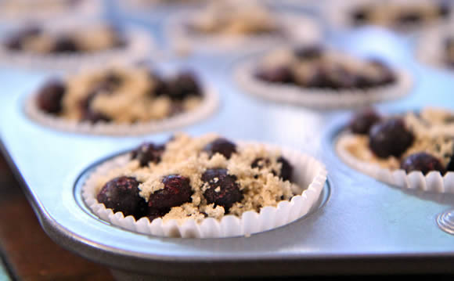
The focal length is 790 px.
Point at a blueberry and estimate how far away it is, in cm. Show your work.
Location: (123, 196)
Edge pixels: (103, 186), (145, 210)
Apparent size = √((145 − 103)² + (210 − 186)²) = 48 px
Real size ≈ 1.4 cm
Depth = focal length × real size ÷ apparent size = 790 × 1.4 ÷ 48 = 23.0 cm
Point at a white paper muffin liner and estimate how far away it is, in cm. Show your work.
Location: (227, 225)
Edge pixels: (95, 213), (318, 196)
Apparent size = √((318 − 95)² + (213 − 196)²) = 224 px
Real size ≈ 6.1 cm
Depth = focal length × real size ÷ apparent size = 790 × 6.1 ÷ 224 = 21.5 cm
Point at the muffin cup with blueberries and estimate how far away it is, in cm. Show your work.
Location: (203, 188)
Edge pixels: (84, 190), (323, 183)
Apparent size = √((323 − 84)² + (190 − 183)²) = 239 px
Real size ≈ 6.8 cm
Depth = focal length × real size ÷ apparent size = 790 × 6.8 ÷ 239 = 22.5 cm
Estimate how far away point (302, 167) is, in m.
0.247
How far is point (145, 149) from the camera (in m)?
0.245
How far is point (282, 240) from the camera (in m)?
0.209
